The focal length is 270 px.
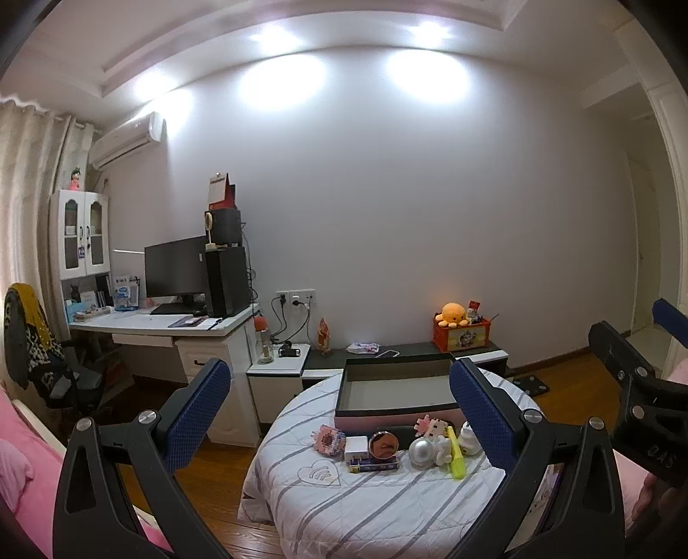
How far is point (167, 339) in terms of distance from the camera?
1.117 m

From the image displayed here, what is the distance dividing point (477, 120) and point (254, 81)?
1.615 m

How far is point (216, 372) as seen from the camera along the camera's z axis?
0.094m

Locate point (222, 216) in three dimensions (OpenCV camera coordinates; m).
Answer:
(-0.615, -0.360, 1.299)

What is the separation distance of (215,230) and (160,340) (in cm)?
65.5

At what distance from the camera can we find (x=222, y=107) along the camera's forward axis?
1.471m

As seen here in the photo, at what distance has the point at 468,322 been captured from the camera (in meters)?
1.401

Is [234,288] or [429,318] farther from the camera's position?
[429,318]

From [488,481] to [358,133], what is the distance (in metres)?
1.730

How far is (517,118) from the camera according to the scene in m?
1.382

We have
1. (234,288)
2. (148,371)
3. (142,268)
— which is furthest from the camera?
(148,371)

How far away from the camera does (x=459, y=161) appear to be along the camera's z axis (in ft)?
4.818

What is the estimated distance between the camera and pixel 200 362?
3.710 feet

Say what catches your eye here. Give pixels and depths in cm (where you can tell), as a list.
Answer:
- round copper compact (384, 443): 34.9 cm
- white block (356, 447): 37.3 cm
- yellow highlighter (455, 454): 32.0 cm
- silver ball (422, 450): 33.7 cm
- dark chair (47, 370)
- orange plush toy (452, 314): 140.3 cm

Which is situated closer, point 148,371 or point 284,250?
point 284,250

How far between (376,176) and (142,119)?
186.3 cm

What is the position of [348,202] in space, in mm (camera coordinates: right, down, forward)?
(62, -480, 1536)

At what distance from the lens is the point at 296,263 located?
159.8 cm
